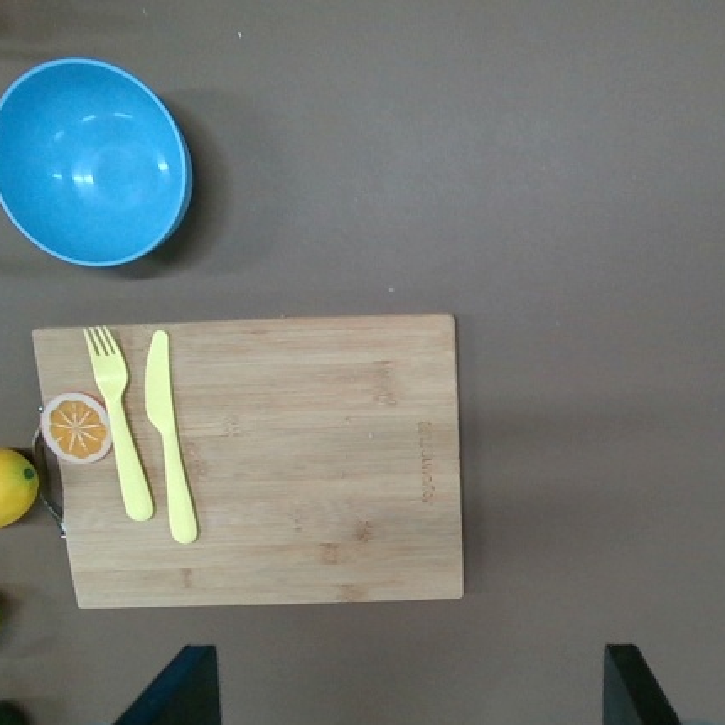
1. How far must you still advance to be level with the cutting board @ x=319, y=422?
36.2 cm.
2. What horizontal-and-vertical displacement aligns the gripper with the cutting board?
Left 9.8 cm, up 2.2 cm.
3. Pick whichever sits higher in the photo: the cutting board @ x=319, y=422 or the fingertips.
The cutting board @ x=319, y=422.
